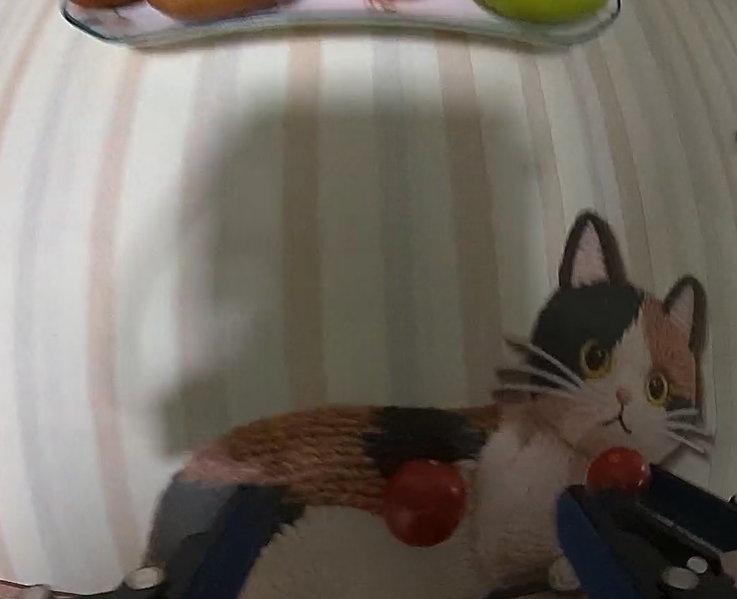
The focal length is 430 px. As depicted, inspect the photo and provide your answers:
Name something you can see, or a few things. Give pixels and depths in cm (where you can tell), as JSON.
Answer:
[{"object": "glass plate", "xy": [335, 17]}, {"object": "striped tablecloth", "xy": [125, 246], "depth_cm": 14.2}]

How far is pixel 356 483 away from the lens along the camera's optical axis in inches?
5.47

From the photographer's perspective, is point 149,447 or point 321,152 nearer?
point 149,447

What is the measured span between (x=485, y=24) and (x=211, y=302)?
0.16 meters

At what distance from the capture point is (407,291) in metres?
0.15

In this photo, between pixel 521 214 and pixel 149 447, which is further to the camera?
pixel 521 214

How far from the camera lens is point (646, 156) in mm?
173

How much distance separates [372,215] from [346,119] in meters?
0.04

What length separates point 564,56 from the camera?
0.17 m

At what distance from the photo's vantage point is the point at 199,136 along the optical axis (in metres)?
0.15

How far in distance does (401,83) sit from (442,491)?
157mm

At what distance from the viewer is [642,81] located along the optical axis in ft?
0.59

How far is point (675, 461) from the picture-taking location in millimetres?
153

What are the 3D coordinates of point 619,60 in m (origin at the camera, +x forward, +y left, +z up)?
(0.180, -0.129, 0.138)

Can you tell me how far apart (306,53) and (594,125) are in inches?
5.15

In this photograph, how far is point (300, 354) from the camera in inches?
5.64

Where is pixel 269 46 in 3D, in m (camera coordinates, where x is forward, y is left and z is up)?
(0.157, 0.043, 0.108)
